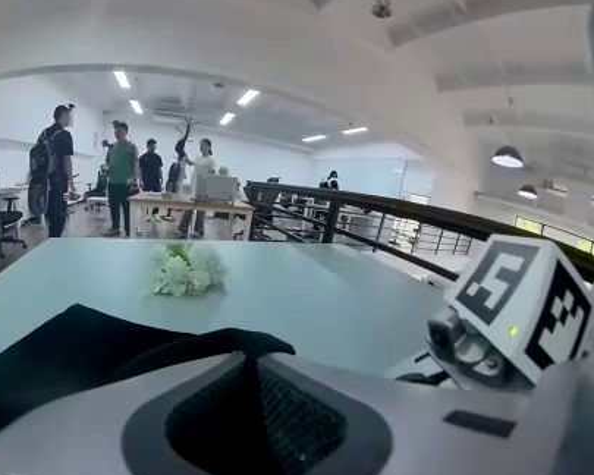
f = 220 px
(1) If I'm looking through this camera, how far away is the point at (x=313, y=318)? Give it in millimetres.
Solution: 396 millimetres
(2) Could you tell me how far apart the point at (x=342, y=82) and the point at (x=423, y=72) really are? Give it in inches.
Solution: 80.4 inches
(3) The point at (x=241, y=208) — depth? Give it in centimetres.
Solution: 203.7 centimetres
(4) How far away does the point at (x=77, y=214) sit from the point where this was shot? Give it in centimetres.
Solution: 317.8 centimetres
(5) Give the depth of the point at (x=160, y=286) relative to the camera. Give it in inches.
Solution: 13.6 inches
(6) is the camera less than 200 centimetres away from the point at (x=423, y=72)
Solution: no
